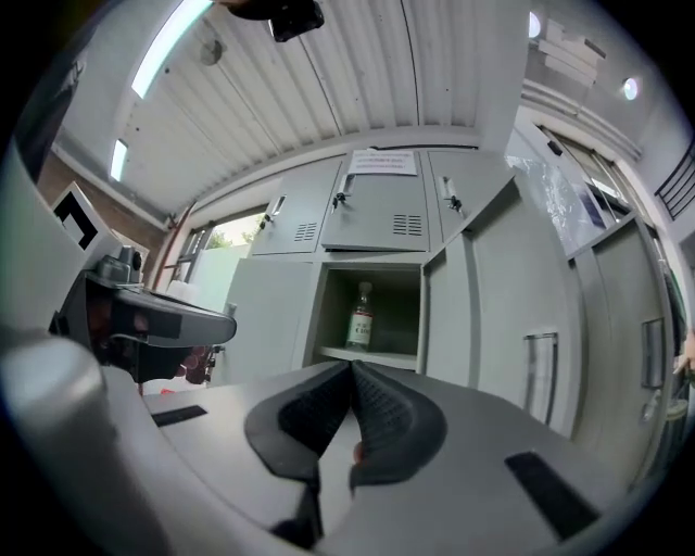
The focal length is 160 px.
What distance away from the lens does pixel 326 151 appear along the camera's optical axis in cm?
135.4

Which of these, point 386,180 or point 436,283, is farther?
point 386,180

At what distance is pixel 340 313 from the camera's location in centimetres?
48.2

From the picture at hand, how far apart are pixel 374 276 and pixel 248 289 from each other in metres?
0.362

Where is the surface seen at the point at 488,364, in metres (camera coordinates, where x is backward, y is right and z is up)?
(-0.132, 0.144, -0.088)

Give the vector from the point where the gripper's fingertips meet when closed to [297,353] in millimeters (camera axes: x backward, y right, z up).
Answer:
(-248, -118, -116)

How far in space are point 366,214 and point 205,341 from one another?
0.408 m

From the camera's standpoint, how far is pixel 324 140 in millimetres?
1390

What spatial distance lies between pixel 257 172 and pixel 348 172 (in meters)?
1.867

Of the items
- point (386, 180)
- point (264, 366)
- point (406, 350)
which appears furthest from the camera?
point (406, 350)

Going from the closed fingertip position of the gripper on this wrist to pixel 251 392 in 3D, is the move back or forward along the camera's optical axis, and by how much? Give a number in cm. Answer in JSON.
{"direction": "back", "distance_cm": 4.9}

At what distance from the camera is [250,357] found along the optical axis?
36.6 centimetres

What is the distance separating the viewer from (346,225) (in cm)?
40.6

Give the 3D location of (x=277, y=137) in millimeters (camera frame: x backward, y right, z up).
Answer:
(-1371, -800, 1562)

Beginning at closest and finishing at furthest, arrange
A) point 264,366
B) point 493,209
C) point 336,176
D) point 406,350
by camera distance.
point 493,209
point 264,366
point 336,176
point 406,350

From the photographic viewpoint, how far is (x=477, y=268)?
179 millimetres

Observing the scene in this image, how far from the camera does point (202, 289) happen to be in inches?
78.11

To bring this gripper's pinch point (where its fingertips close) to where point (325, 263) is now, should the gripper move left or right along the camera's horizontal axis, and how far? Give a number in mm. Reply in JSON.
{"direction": "left", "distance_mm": 59}

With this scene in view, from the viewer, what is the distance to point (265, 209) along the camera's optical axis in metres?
2.002

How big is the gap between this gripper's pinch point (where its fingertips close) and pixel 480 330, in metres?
0.165

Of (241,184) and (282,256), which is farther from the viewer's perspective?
(241,184)

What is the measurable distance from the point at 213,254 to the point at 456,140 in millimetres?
3385

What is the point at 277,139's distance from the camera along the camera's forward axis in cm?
139.6

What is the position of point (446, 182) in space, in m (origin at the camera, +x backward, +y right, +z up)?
(-0.398, 0.278, 0.284)

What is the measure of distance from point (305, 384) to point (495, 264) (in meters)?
0.210

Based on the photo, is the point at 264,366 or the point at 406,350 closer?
the point at 264,366

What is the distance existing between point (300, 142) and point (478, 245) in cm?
205.2
